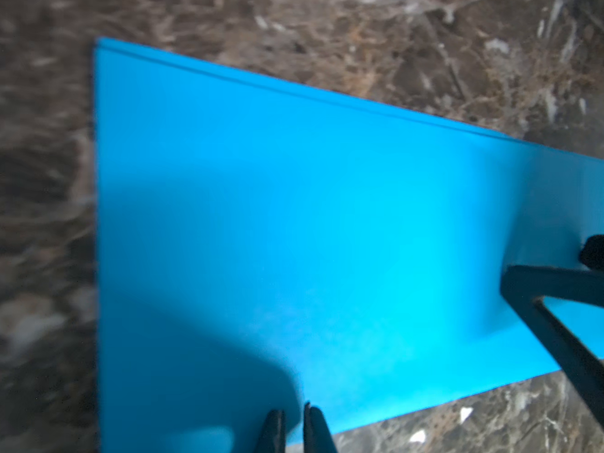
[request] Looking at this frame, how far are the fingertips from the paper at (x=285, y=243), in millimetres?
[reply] 52
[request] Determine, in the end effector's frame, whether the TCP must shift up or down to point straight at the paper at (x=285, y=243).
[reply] up
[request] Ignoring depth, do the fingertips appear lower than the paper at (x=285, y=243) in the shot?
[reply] yes
